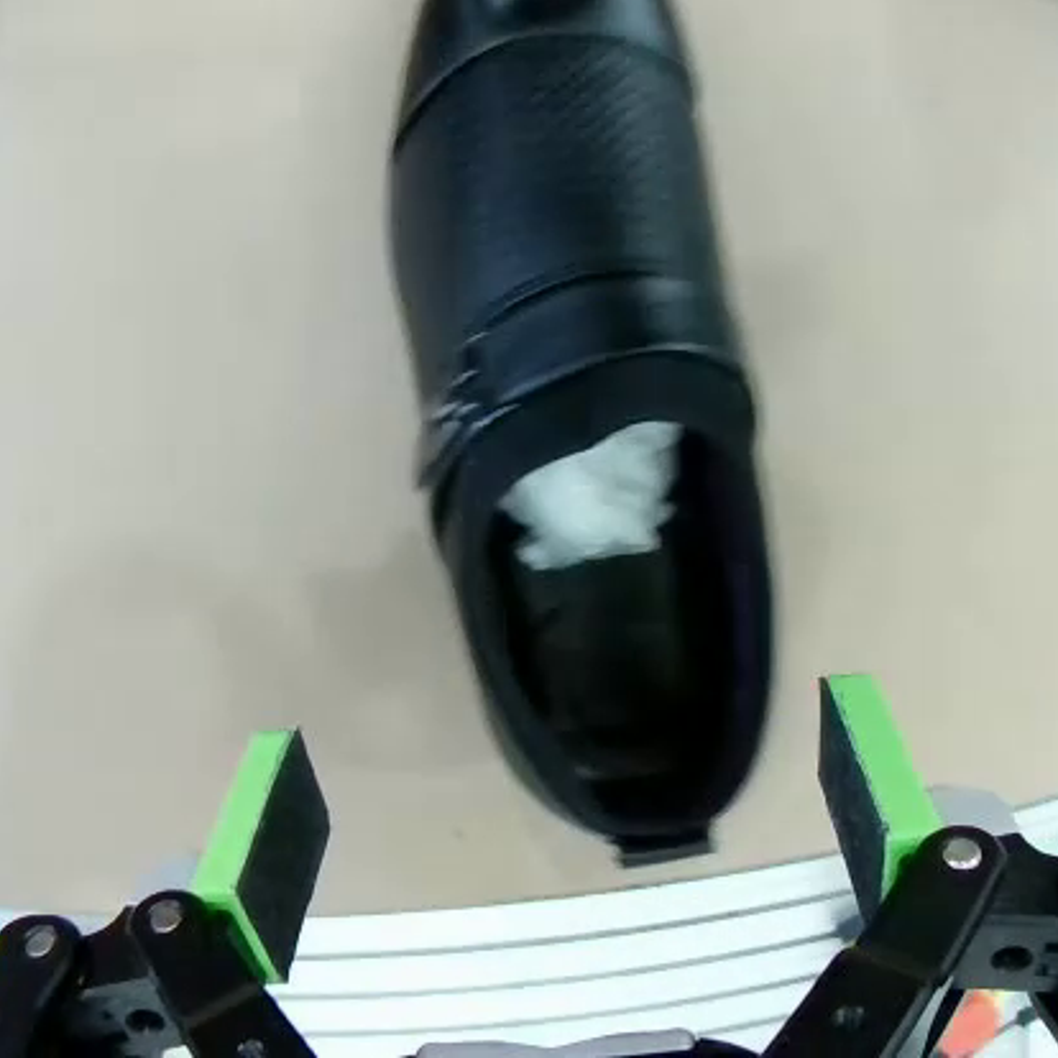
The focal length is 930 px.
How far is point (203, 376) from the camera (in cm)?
27.0
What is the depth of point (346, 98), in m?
0.262
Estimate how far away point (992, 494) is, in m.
0.298
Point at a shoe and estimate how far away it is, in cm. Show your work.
Position in the image: (586, 451)
Opposite edges: (418, 380), (736, 341)
Span in pixels = sqrt((736 - 418)^2 + (380 - 341)^2) = 320 px
Physical span ≈ 7.8 cm
Depth = focal length * physical span / span in pixels = 930 * 7.8 / 320 = 22.7 cm
